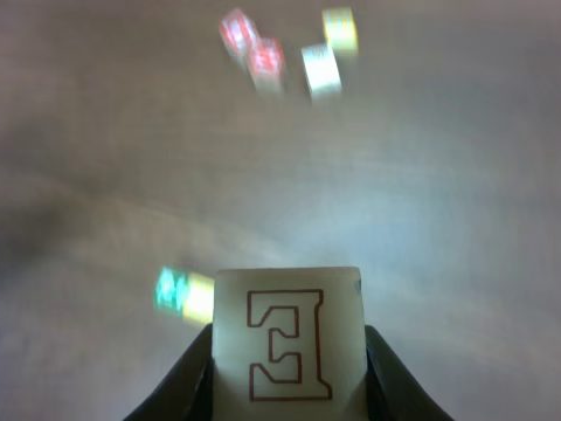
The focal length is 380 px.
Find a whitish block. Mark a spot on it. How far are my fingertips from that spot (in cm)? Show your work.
Where the fingertips would meet: pixel (289, 348), depth ≈ 9.5 cm
Whitish block: pixel (289, 339), depth ≈ 7.7 cm
Ahead = object depth − fingertip depth = 7.7 − 9.5 = -1.8 cm
Right of the fingertips ≈ 0.0 cm
Down from the fingertips ≈ -0.8 cm
Total distance = √(ahead² + right² + down²) = √((-1.8)² + 0.0² + (-0.8)²) = 2.0 cm
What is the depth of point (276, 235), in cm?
37.8
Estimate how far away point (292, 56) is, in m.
0.411
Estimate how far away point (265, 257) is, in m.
0.375
